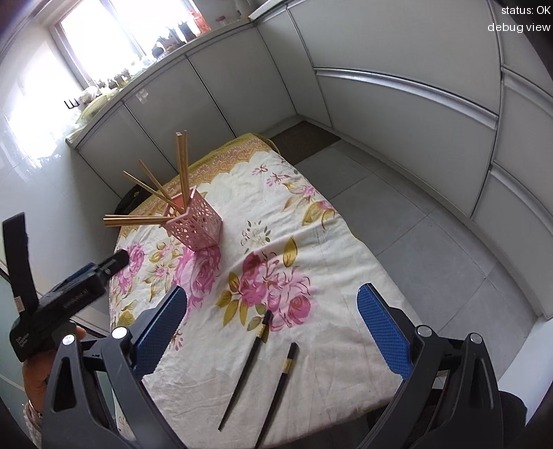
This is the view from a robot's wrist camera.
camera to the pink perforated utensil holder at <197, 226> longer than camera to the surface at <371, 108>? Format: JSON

{"result": false}

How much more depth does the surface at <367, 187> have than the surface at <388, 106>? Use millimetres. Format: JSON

{"result_mm": 252}

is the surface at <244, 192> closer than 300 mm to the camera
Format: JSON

{"result": false}

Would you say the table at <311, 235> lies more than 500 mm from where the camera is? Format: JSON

{"result": false}

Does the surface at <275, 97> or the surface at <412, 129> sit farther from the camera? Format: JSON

{"result": "surface at <275, 97>"}

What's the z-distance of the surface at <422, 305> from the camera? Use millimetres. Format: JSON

{"result_mm": 436}

